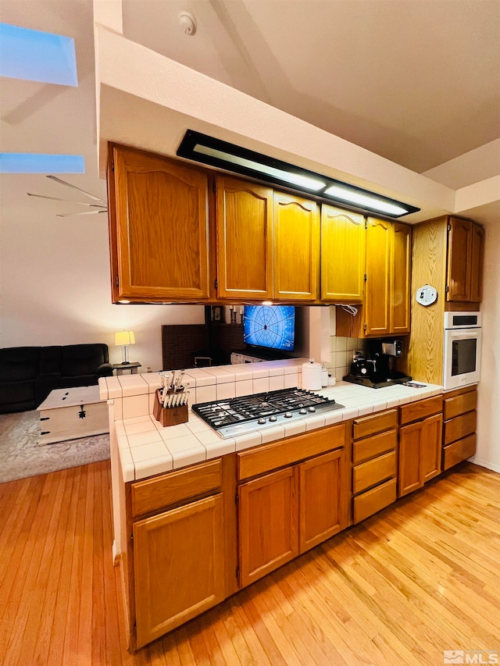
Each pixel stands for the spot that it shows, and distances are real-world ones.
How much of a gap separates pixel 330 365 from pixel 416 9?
7.15ft

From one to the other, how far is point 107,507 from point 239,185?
101 inches

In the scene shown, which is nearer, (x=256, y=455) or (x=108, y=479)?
(x=256, y=455)

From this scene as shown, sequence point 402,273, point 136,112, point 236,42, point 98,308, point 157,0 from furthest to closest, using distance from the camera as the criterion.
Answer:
point 98,308 → point 402,273 → point 236,42 → point 157,0 → point 136,112

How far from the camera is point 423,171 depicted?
286 centimetres

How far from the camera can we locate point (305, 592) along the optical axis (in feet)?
4.71

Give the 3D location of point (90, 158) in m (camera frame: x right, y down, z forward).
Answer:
(-1.77, -1.94, 2.99)

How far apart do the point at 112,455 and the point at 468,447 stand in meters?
3.07

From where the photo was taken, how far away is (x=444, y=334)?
2.26 m

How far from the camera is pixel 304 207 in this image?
1.80 m

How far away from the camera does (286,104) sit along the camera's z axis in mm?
1983

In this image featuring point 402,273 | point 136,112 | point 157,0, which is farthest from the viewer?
point 402,273

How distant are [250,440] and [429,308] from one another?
202 centimetres

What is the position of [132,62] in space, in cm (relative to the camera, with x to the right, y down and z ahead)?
(-43, -99, 98)

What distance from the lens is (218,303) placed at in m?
1.58

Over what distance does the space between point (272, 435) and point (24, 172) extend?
4.26 m

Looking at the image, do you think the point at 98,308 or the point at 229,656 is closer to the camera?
the point at 229,656

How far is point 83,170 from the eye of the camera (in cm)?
330

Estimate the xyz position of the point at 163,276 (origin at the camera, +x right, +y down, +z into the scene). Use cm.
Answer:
(-44, -29, 138)

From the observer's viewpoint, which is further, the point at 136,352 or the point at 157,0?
the point at 136,352

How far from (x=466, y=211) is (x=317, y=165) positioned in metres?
1.54

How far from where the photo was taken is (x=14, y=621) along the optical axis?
1.31m

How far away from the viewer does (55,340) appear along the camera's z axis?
475cm
